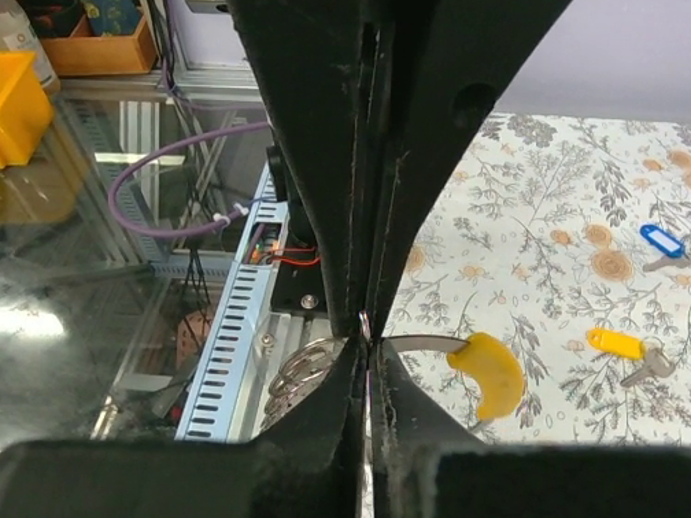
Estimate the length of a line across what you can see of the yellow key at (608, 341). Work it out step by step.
Real span ≈ 4.7 cm
Edges: (587, 335), (643, 351)
Span in the image = sqrt((643 - 587)^2 + (351 - 335)^2) = 58 px
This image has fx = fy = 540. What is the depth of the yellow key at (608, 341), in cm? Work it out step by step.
Depth = focal length * real span / span in the image = 540 * 4.7 / 58 = 43.8 cm
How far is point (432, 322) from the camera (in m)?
0.48
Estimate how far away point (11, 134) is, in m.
0.57
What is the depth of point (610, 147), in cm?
63.0
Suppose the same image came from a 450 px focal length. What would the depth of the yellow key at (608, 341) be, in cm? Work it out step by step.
Depth = focal length * real span / span in the image = 450 * 4.7 / 58 = 36.5 cm
